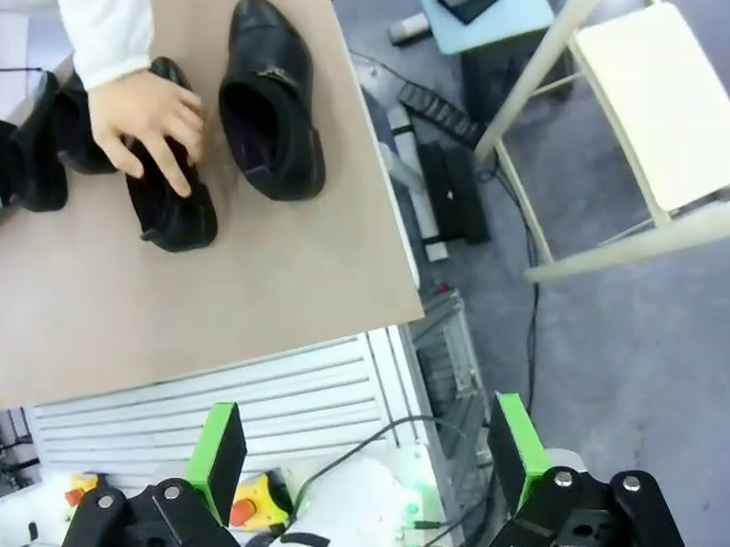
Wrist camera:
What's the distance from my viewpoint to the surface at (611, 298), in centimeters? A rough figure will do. 122 cm.
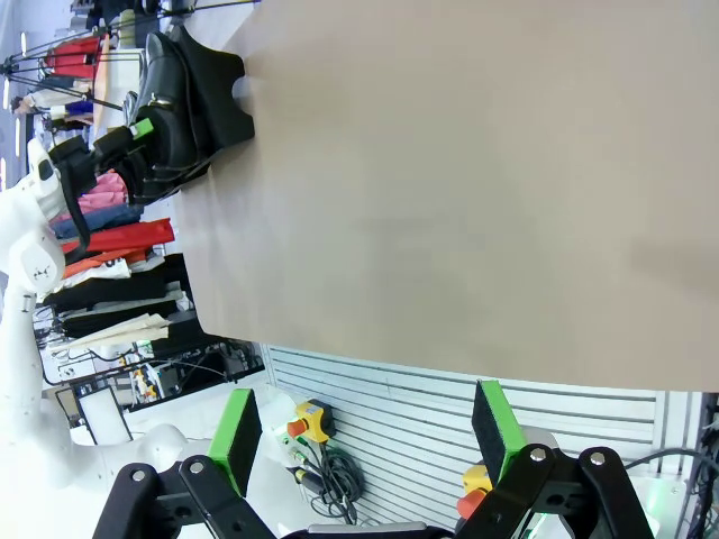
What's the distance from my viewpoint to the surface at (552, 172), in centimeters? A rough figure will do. 31 cm.
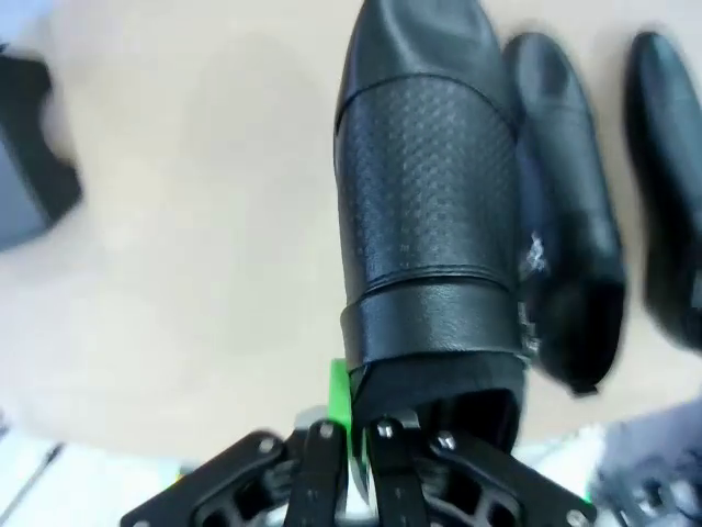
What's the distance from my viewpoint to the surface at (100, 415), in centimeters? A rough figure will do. 47 cm.
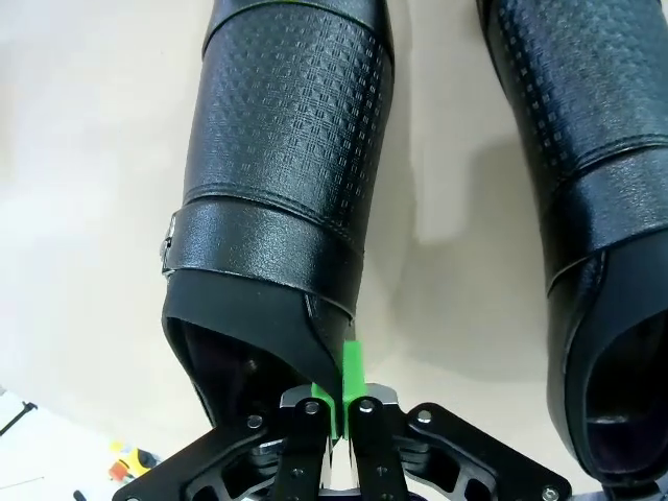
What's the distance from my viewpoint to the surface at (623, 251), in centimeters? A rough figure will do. 7 cm.
